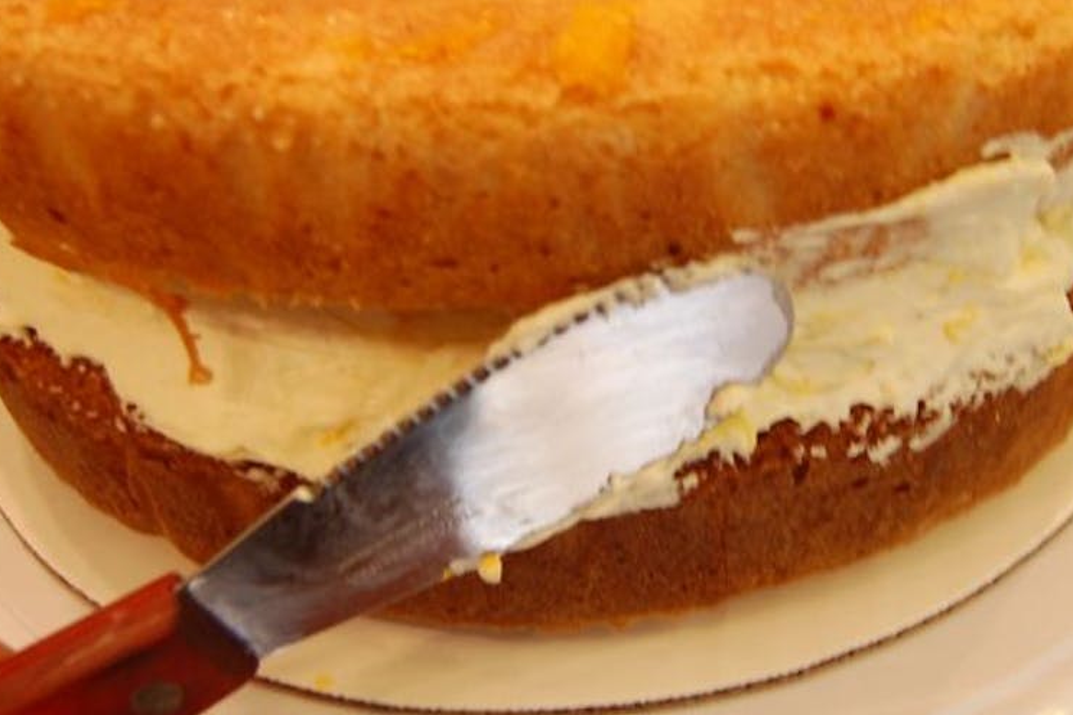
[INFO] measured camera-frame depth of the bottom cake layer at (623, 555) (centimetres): 40.2
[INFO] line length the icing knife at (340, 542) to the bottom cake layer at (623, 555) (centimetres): 6.2
